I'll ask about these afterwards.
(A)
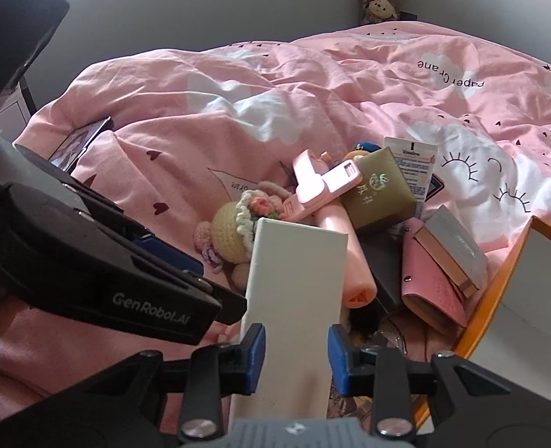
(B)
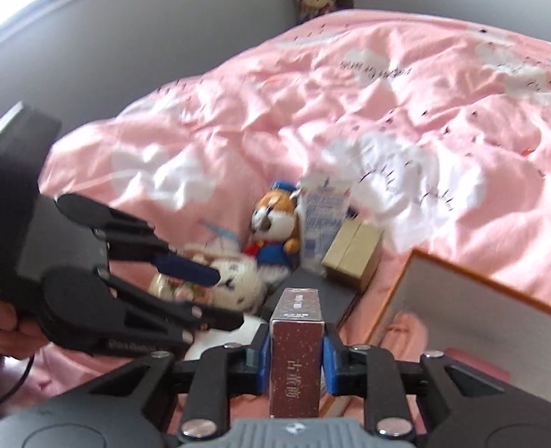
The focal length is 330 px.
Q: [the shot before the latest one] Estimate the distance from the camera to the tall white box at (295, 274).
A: 8.0 inches
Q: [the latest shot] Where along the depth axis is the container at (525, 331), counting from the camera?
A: 8.9 inches
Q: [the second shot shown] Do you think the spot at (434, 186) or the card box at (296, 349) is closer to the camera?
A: the card box at (296, 349)
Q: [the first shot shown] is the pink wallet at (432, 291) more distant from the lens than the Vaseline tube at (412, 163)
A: no
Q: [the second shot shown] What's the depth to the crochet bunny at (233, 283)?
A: 12.7 inches
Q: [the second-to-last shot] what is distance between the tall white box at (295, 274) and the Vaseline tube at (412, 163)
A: 7.6 inches
